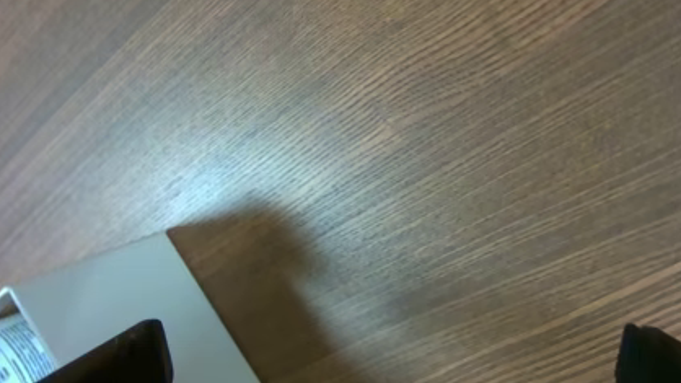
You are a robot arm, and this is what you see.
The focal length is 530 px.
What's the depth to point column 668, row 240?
230 millimetres
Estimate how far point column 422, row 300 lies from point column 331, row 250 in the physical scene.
60 millimetres
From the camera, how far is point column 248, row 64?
313 millimetres
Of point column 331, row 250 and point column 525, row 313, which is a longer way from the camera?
point column 331, row 250
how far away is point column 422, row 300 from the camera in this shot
292 millimetres
